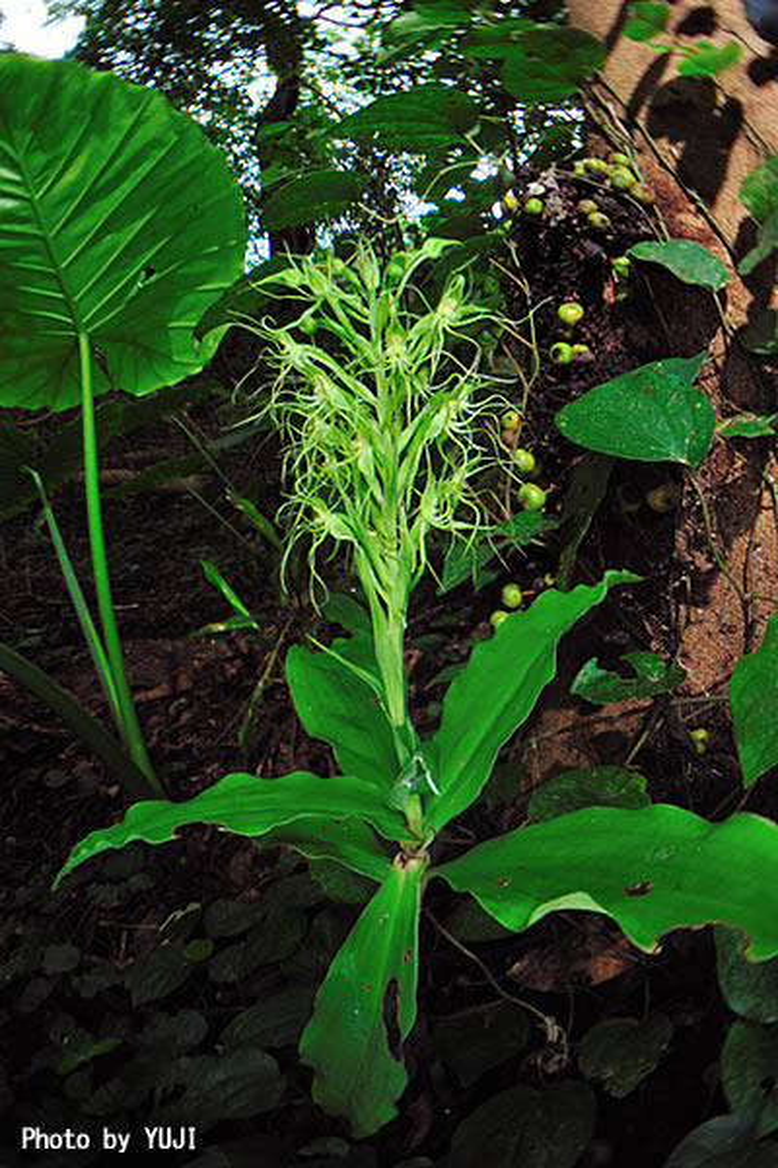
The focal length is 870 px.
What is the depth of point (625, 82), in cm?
66.4
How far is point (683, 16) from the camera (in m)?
0.645
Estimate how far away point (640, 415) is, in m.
0.565
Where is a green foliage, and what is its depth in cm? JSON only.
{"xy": [646, 415], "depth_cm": 56.3}
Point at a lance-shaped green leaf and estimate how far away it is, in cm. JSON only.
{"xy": [249, 810], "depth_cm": 46.4}
